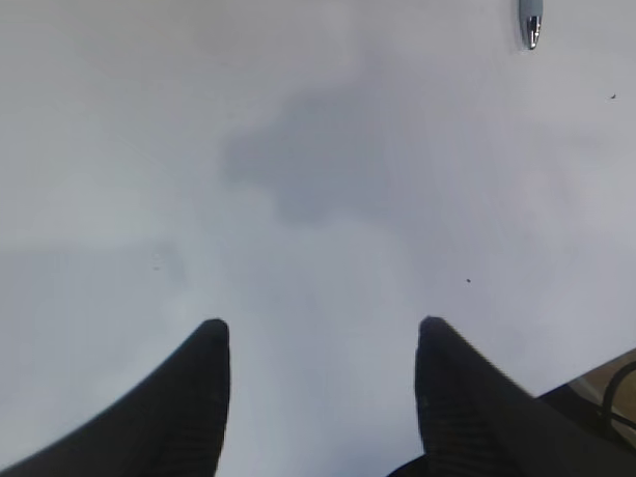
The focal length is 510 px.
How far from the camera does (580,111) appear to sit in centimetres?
26.4

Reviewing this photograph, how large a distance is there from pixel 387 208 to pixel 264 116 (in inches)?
2.91

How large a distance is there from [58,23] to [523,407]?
0.24 metres

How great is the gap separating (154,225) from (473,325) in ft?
0.52

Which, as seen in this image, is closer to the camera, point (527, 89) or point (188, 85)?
point (188, 85)

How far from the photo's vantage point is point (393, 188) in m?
0.25

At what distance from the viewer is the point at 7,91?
22.4cm

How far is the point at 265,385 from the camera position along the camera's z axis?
0.769 feet

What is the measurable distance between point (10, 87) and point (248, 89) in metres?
0.10

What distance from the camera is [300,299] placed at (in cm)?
23.9

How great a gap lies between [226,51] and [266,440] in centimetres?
18.0

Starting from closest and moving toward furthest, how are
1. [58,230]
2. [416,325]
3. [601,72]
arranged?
[58,230], [416,325], [601,72]

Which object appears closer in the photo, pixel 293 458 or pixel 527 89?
pixel 293 458

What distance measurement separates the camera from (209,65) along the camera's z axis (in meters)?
0.24

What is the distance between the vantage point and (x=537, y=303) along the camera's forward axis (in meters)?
0.26

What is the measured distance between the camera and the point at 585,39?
267 millimetres

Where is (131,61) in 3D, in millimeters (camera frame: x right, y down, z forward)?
(-86, -81, 232)

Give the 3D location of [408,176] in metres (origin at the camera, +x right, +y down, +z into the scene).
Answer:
(0.044, -0.030, 0.249)

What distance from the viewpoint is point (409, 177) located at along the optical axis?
0.25m

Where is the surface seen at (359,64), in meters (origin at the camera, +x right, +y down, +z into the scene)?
(0.020, -0.085, 0.248)

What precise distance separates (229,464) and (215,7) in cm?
20.9

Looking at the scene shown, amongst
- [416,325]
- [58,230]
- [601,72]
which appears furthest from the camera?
[601,72]

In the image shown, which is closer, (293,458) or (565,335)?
(293,458)
